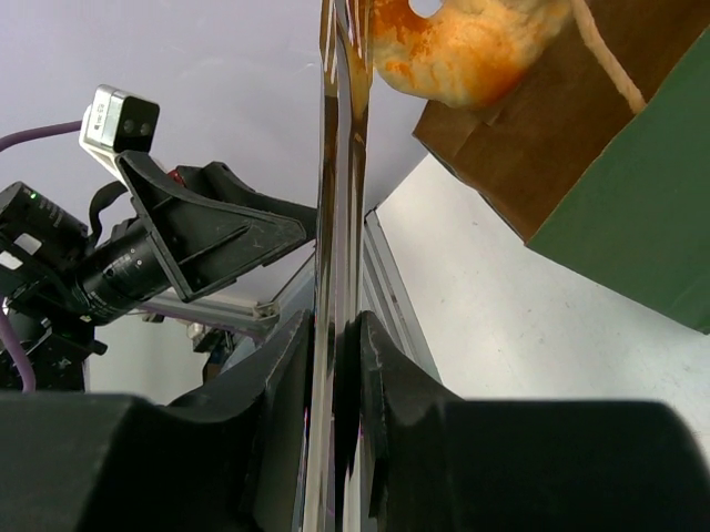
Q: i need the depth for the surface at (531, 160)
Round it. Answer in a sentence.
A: Along the camera's viewing axis, the surface at (531, 160) is 11in out.
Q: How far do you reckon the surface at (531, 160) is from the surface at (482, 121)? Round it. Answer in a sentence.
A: The surface at (531, 160) and the surface at (482, 121) sit about 2in from each other.
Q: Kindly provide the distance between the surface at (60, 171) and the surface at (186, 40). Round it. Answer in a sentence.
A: The distance of the surface at (60, 171) from the surface at (186, 40) is about 10in.
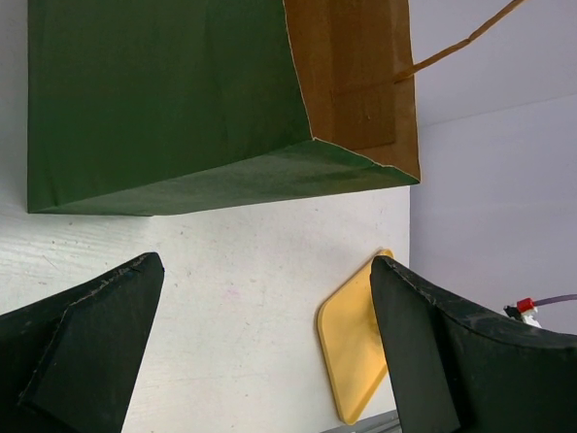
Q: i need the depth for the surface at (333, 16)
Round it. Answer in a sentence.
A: Along the camera's viewing axis, the surface at (333, 16) is 10in out.
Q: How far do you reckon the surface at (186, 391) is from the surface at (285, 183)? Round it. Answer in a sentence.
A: The surface at (186, 391) and the surface at (285, 183) sit about 12in from each other.
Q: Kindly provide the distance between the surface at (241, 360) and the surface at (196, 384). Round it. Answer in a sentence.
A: The distance of the surface at (241, 360) from the surface at (196, 384) is about 3in.
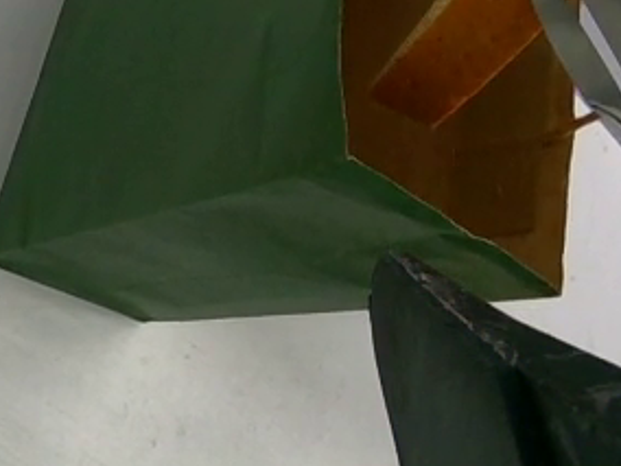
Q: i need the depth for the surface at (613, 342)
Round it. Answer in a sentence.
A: Along the camera's viewing axis, the surface at (613, 342) is 34in out.
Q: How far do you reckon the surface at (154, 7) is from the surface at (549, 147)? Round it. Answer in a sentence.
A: The surface at (154, 7) and the surface at (549, 147) sit about 7in from each other.
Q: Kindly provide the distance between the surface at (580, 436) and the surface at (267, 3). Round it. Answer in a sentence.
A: The distance of the surface at (580, 436) from the surface at (267, 3) is about 10in.
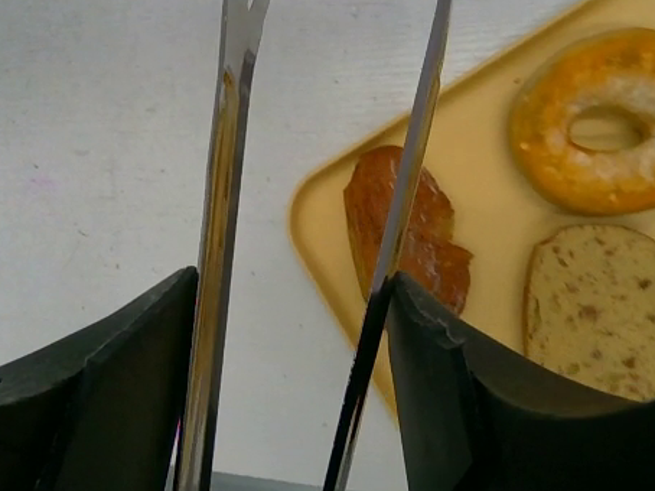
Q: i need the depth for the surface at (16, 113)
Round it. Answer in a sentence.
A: Along the camera's viewing axis, the surface at (16, 113) is 15in out.
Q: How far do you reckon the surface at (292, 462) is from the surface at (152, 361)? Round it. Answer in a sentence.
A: The surface at (292, 462) and the surface at (152, 361) sit about 11in from each other.
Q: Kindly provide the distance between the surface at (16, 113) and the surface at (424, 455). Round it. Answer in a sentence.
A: The distance of the surface at (16, 113) from the surface at (424, 455) is about 15in.
